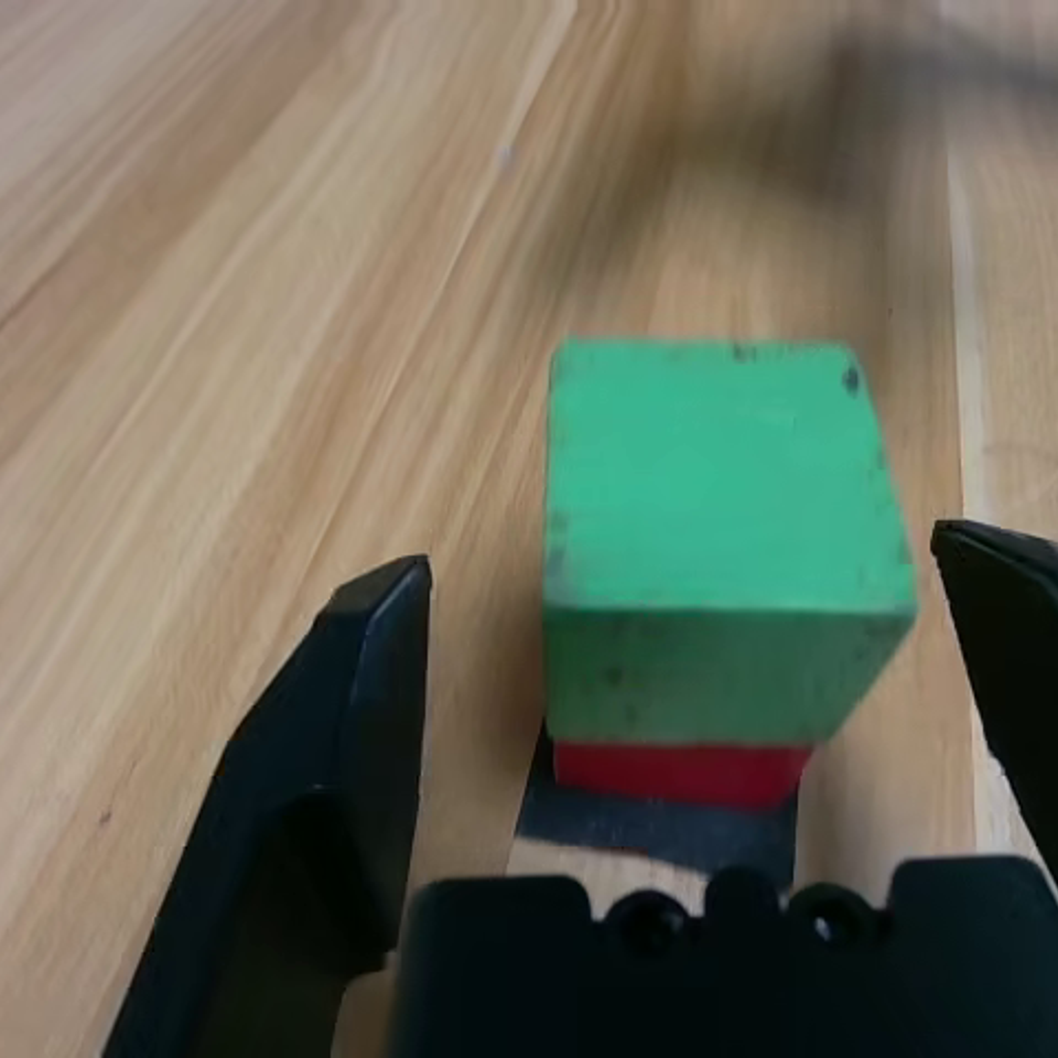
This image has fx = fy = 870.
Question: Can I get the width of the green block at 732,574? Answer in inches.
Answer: 1.6 inches

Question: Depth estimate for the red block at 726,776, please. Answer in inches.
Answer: 5.7 inches

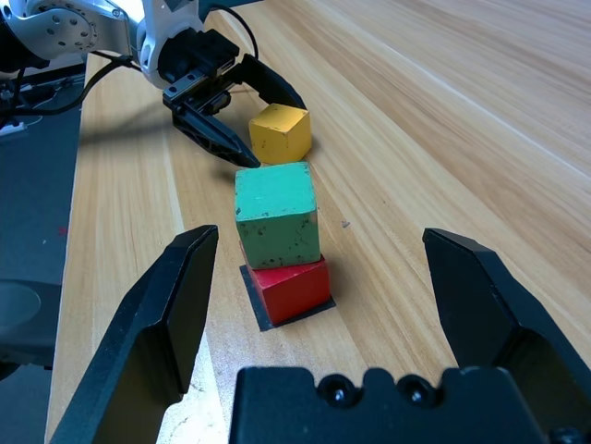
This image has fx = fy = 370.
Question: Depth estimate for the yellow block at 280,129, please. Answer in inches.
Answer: 11.8 inches

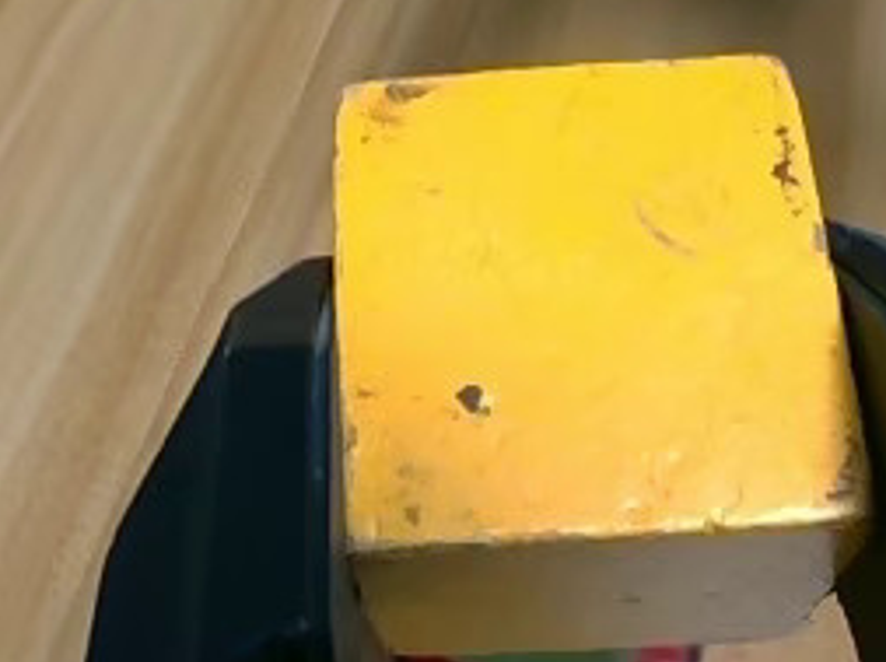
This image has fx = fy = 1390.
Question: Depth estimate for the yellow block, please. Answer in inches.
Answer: 3.9 inches

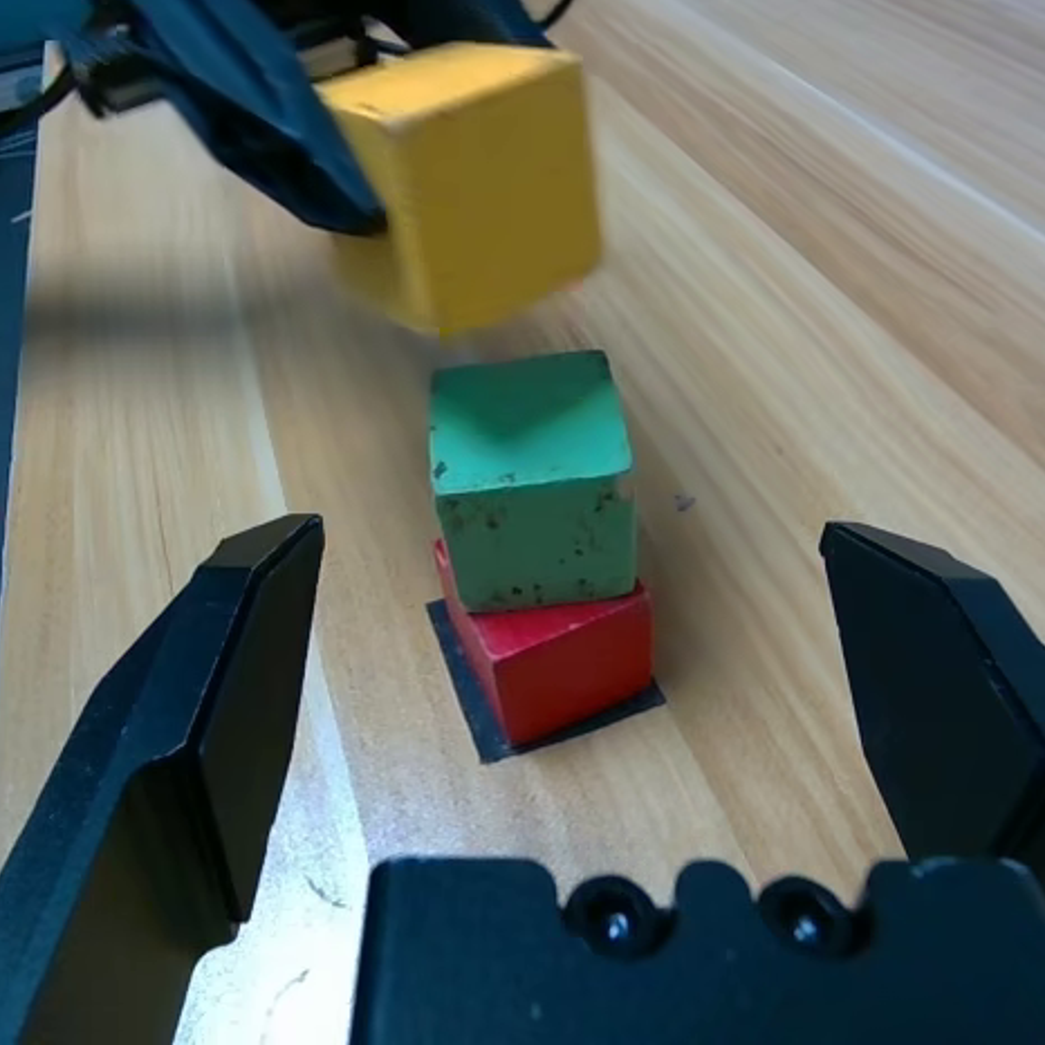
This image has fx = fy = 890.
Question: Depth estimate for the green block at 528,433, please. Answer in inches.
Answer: 7.2 inches

